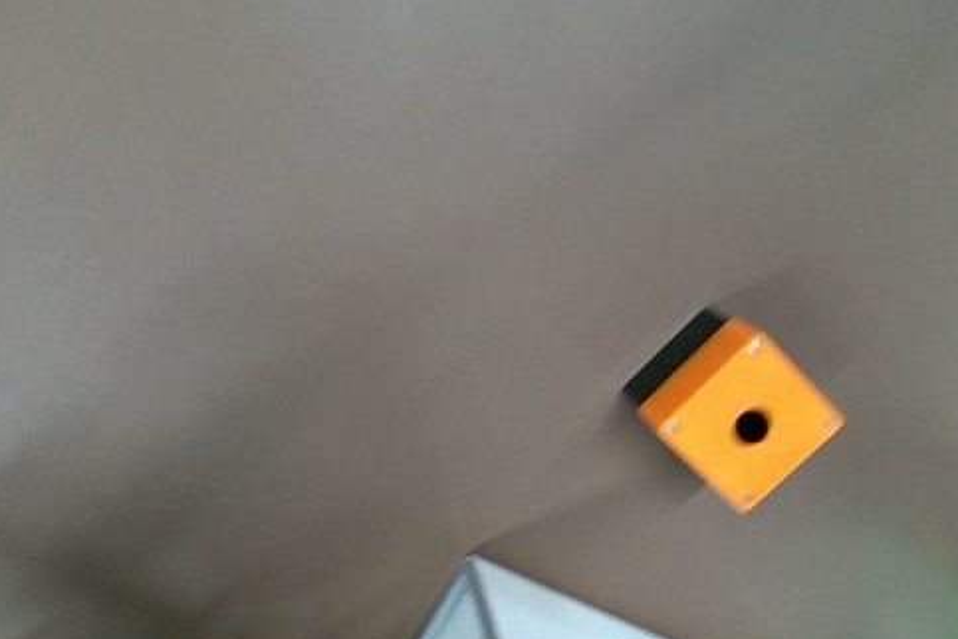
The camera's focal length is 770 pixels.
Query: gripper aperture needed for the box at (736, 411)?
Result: 10 centimetres, roughly.
